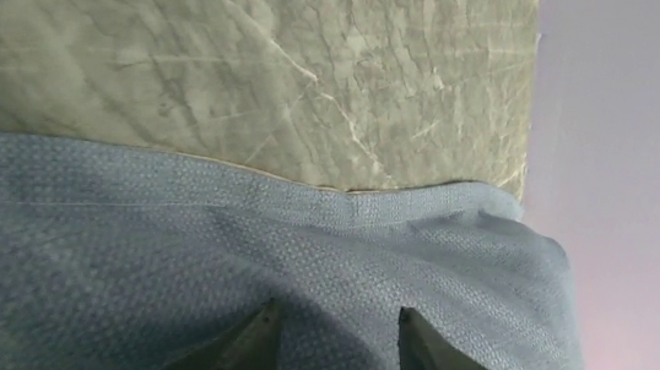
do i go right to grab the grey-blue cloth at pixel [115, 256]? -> nope
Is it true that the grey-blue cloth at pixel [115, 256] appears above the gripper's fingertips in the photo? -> yep
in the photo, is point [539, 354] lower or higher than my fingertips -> lower
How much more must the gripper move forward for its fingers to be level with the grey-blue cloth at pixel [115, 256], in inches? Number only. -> 0.3
